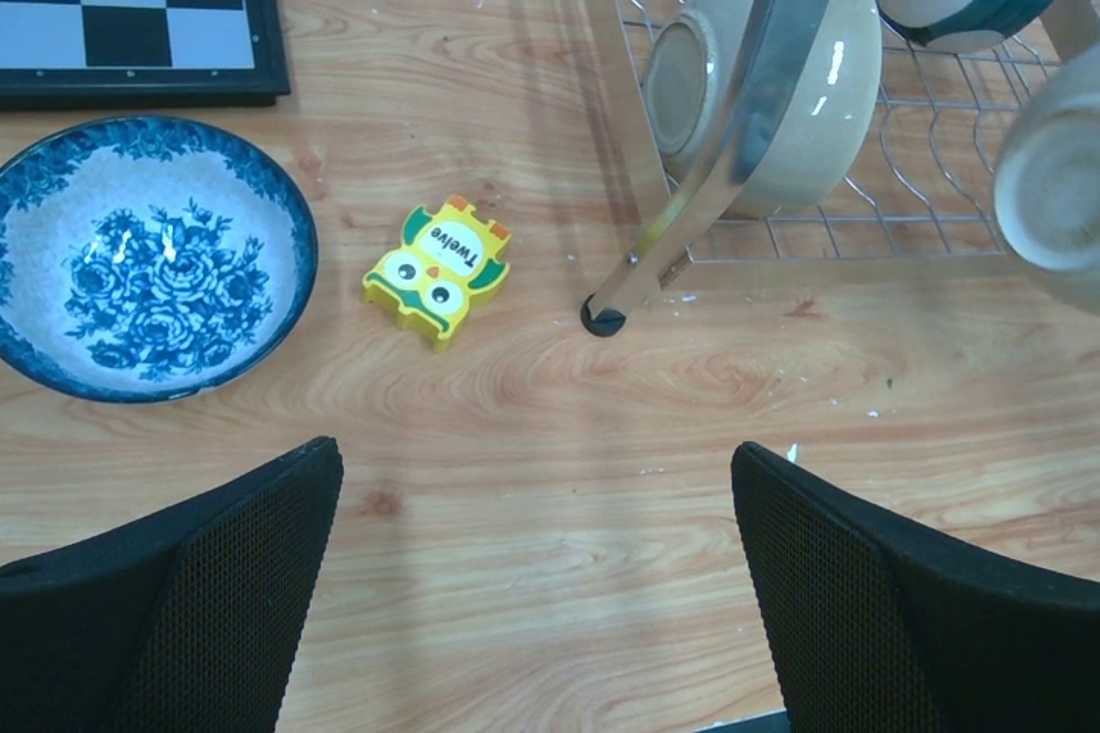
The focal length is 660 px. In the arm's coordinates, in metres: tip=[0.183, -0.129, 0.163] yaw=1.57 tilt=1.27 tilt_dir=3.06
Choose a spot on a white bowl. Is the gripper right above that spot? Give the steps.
White bowl: pixel (1083, 167)
Spot straight below the gripper: (440, 544)
Error right in the image ≈ 0.213 m
Error up in the image ≈ 0.132 m
Image right, in the arm's axes = (cos(yaw), sin(yaw)) = (cos(1.57), sin(1.57)) = (0.001, 1.000)
Image up, in the arm's axes = (-sin(yaw), cos(yaw)) = (-1.000, 0.001)
Move = error right × image right + error up × image up = 0.213 × (0.001, 1.000) + 0.132 × (-1.000, 0.001) = (-0.132, 0.213) m
New position = tip + move = (0.183, -0.129) + (-0.132, 0.213) = (0.051, 0.084) m
Length of the move = √((-0.132)² + 0.213²) = 0.251 m
Lined up (within 0.02 m)? 0.251 ≥ 0.02, so no
